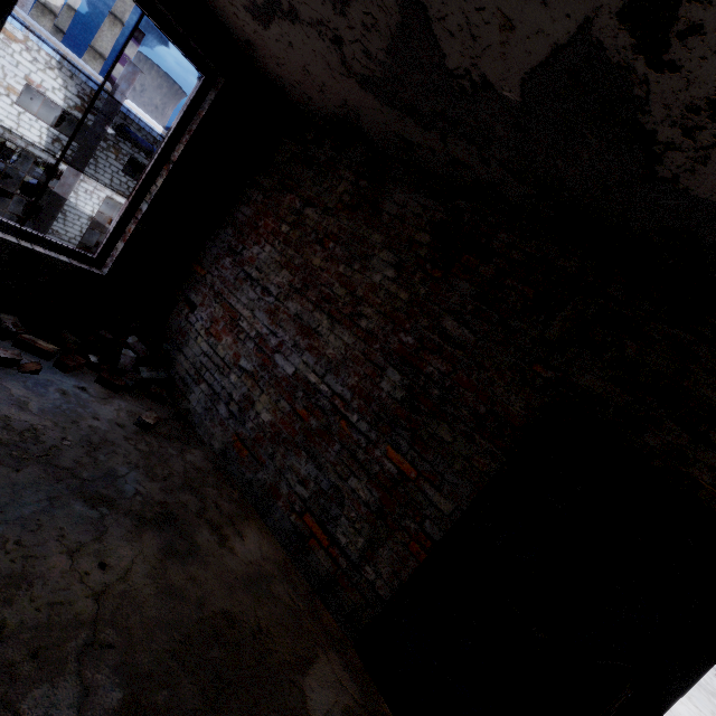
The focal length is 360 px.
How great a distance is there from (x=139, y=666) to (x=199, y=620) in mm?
374

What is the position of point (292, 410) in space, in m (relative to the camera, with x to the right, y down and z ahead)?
(-0.57, 0.46, 3.14)

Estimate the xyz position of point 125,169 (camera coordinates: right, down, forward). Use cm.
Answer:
(-2201, -1787, 3394)

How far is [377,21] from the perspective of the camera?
1.89m

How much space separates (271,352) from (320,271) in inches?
35.0

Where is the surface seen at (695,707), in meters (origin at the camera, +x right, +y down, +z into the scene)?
(5.36, 5.55, 5.68)

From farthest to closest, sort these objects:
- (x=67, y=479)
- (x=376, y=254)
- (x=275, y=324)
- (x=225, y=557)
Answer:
1. (x=275, y=324)
2. (x=376, y=254)
3. (x=225, y=557)
4. (x=67, y=479)

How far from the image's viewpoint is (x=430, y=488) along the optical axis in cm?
251

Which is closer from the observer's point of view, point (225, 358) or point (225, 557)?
point (225, 557)

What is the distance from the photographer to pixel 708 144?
1344mm

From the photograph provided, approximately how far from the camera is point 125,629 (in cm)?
176

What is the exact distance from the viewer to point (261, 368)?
3381mm

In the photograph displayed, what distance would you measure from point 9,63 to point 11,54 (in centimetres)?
35

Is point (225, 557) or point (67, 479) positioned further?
point (225, 557)

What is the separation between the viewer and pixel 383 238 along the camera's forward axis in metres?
3.07

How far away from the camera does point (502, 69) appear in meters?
1.64

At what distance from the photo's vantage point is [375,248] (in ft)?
10.1

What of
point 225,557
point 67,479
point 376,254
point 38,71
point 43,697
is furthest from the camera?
point 38,71

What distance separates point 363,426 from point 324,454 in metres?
0.41

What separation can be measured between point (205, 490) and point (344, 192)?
114 inches

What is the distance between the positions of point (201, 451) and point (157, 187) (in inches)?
101

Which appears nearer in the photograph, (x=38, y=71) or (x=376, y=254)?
(x=376, y=254)

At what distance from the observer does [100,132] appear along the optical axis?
16875mm
